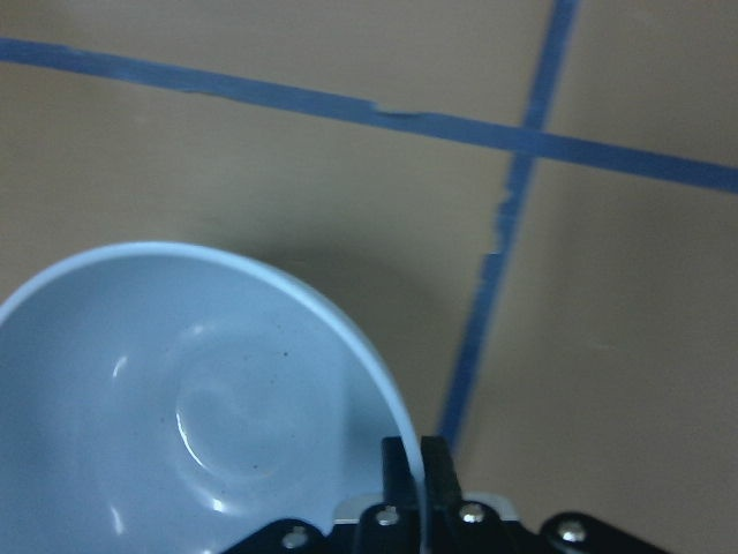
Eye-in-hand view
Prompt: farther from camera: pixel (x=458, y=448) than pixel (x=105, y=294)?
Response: Yes

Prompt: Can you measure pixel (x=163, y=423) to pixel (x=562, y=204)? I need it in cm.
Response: Roughly 18.2 centimeters

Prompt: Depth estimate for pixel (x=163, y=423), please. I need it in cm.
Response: Roughly 19.6 centimeters

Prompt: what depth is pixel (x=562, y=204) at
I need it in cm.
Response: Roughly 22.9 centimeters

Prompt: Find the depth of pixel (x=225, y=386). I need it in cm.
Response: Roughly 19.8 centimeters

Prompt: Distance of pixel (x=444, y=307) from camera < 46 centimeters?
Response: Yes

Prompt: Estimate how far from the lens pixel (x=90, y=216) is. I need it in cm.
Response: Roughly 23.6 centimeters

